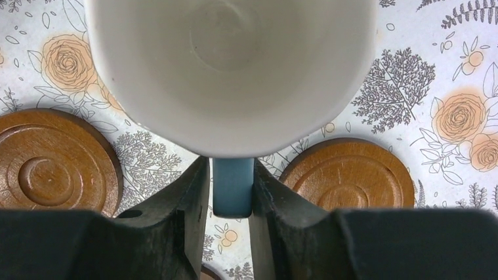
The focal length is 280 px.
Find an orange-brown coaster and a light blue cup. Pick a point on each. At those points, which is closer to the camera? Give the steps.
Orange-brown coaster: at (42, 162), depth ≈ 20.8 cm
Light blue cup: at (232, 45), depth ≈ 9.3 cm
Comparison: 9.3 < 20.8
Closer to the camera: light blue cup
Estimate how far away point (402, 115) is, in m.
0.212
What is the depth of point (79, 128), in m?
0.197
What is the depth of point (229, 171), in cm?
10.7
